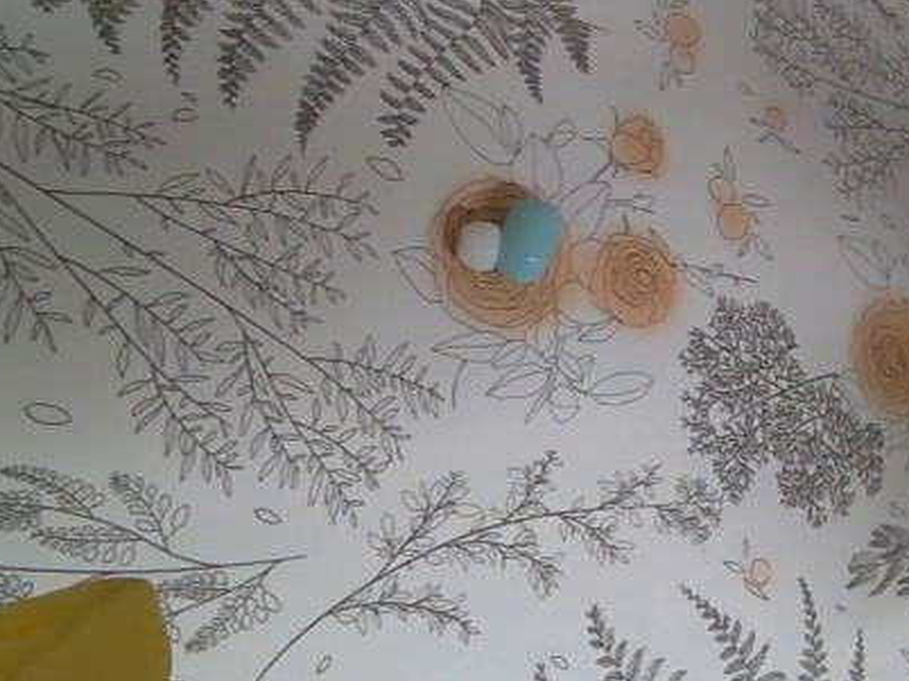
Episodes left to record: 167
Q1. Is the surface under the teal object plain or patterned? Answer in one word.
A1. Patterned

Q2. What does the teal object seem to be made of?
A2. It seems to be made of a smooth, slightly shiny material, possibly plastic.

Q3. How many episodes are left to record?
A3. 167 episodes

Q4. how far do the fingers have to go forward to get to the floral table cover at (227,428)
I need it in cm.
A4. 8.5 centimeters.

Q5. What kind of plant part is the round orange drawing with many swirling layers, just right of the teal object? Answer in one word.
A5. Flower

